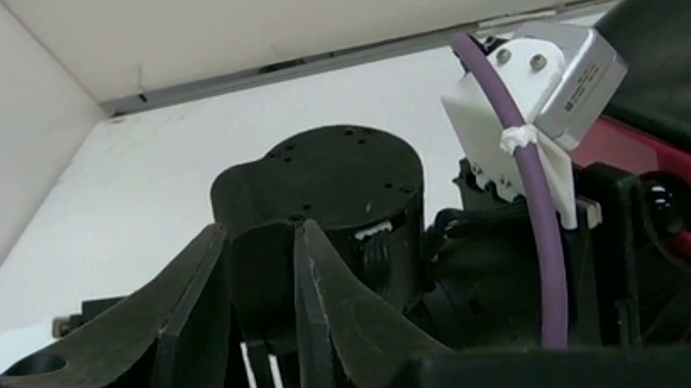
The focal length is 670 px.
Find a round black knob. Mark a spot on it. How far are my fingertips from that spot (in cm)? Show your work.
Where the fingertips would meet: pixel (262, 235), depth ≈ 14.9 cm
Round black knob: pixel (668, 195), depth ≈ 28.6 cm
Ahead = object depth - fingertip depth = 28.6 - 14.9 = 13.7 cm
Right of the fingertips ≈ 17.0 cm
Down from the fingertips ≈ 0.1 cm
Distance = √(ahead² + right² + down²) = √(13.7² + 17.0² + 0.1²) = 21.8 cm
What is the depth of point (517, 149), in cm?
22.2
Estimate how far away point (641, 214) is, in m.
0.255
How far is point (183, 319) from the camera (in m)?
0.097
